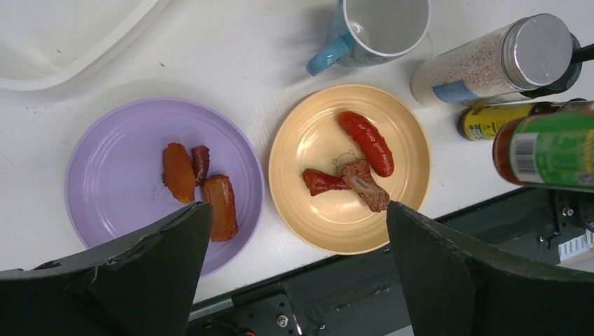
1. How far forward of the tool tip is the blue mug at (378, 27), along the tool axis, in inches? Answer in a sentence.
The approach-axis offset between the TCP and the blue mug at (378, 27) is 10.0 inches.
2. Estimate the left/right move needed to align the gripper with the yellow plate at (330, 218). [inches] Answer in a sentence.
For the fingers to line up with the yellow plate at (330, 218), the hand should shift 1.5 inches right.
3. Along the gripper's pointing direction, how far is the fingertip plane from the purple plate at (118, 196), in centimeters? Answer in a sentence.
For the fingertips to be even with the purple plate at (118, 196), the arm must advance 10.5 centimeters.
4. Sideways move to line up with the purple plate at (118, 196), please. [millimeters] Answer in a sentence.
The off-center distance of the purple plate at (118, 196) from the gripper centerline is 197 millimeters left.
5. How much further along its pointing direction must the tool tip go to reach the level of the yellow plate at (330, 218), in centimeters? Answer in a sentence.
Counting only the direction the gripper points, the yellow plate at (330, 218) is ahead of the jaw tips by 11.2 centimeters.
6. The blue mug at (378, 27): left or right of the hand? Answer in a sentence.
With the gripper as reference, the blue mug at (378, 27) sits to the right.
